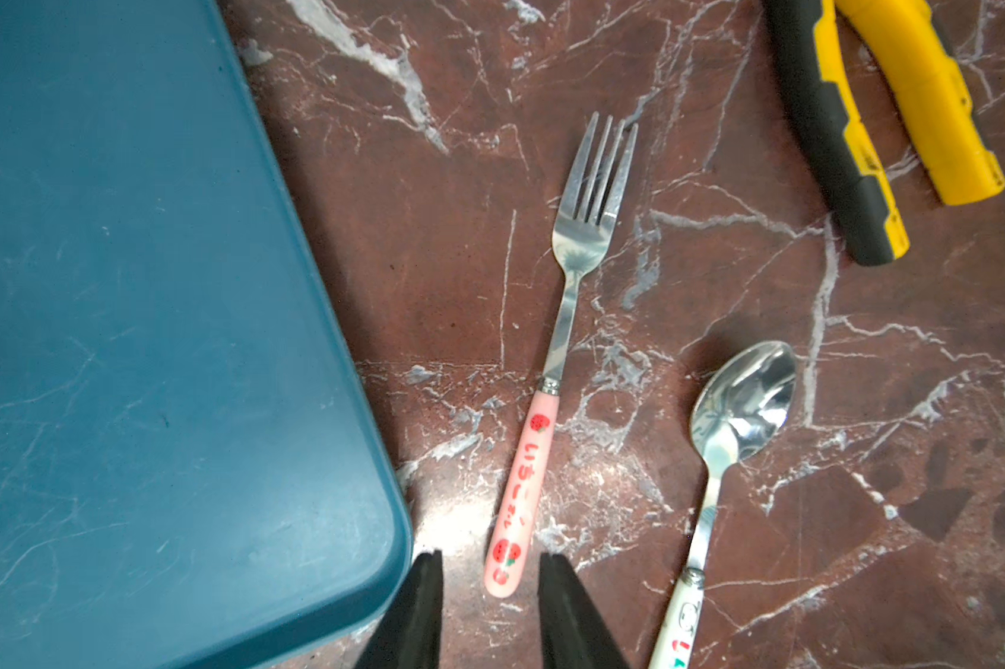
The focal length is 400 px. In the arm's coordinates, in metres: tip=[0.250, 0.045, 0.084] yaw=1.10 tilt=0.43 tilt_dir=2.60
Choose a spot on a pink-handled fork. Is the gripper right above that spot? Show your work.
Pink-handled fork: at (522, 488)
Spot straight below the gripper: (485, 468)
Gap right in the image: about 0.014 m
Gap up in the image: about -0.004 m
Image right, in the arm's axes = (cos(yaw), sin(yaw)) = (cos(1.10), sin(1.10)) = (0.454, 0.891)
Image up, in the arm's axes = (-sin(yaw), cos(yaw)) = (-0.891, 0.454)
Move = gap right * image right + gap up * image up = 0.014 * (0.454, 0.891) + (-0.004) * (-0.891, 0.454) = (0.010, 0.011) m
Goal = tip + move = (0.250, 0.045) + (0.010, 0.011) = (0.260, 0.056) m
Length of the move = sqrt(0.010^2 + 0.011^2) = 0.015 m
Lined up (within 0.02 m)? 0.015 < 0.02, so yes
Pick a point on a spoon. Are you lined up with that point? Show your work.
Spoon: at (739, 403)
Spot straight below the gripper: (485, 468)
Gap right in the image: about 0.098 m
Gap up in the image: about 0.030 m
Image right, in the arm's axes = (cos(yaw), sin(yaw)) = (cos(1.10), sin(1.10)) = (0.454, 0.891)
Image up, in the arm's axes = (-sin(yaw), cos(yaw)) = (-0.891, 0.454)
Move = gap right * image right + gap up * image up = 0.098 * (0.454, 0.891) + 0.030 * (-0.891, 0.454) = (0.018, 0.101) m
Goal = tip + move = (0.250, 0.045) + (0.018, 0.101) = (0.268, 0.146) m
Length of the move = sqrt(0.018^2 + 0.101^2) = 0.103 m
Lined up (within 0.02 m)? 0.103 >= 0.02, so no
